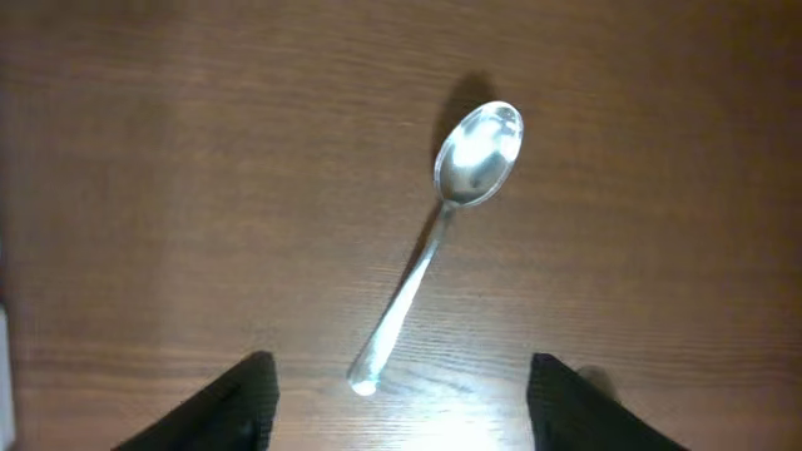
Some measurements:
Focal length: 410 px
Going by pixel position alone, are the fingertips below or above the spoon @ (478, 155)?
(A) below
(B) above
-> (A) below
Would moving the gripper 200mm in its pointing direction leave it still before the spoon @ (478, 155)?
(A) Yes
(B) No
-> (B) No
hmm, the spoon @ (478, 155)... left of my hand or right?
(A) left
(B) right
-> (B) right
